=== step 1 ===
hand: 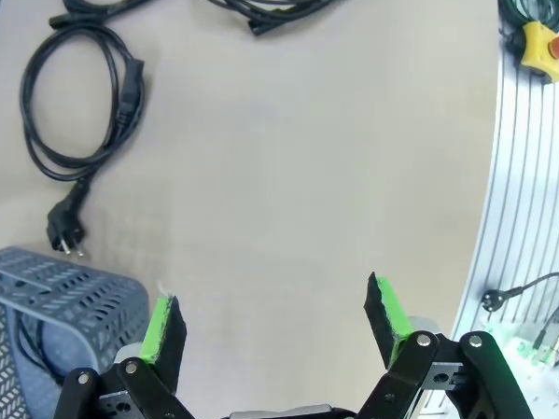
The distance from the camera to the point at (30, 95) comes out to 279 millimetres.
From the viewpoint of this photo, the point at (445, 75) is 279 millimetres away.
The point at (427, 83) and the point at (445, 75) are 22 millimetres apart.
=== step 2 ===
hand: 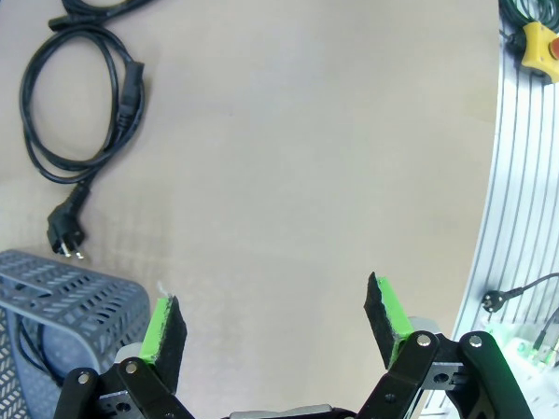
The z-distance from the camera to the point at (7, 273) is 228 millimetres.
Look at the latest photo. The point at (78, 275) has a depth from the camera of 280 millimetres.
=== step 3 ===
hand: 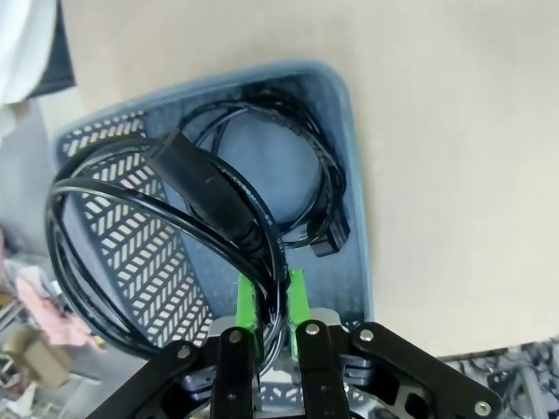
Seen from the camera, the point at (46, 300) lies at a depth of 1781 millimetres.
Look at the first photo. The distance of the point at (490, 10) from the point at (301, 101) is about 242 millimetres.
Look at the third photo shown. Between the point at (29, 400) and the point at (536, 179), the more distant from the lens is the point at (29, 400).
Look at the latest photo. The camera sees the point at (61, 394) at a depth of 2489 millimetres.
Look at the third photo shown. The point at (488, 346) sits 367 millimetres from the camera.
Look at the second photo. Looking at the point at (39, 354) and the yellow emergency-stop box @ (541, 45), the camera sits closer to the point at (39, 354).
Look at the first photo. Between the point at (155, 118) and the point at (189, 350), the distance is 225 millimetres.
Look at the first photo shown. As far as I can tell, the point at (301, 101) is 283 millimetres from the camera.
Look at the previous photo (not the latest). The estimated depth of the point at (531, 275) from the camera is 451 millimetres.
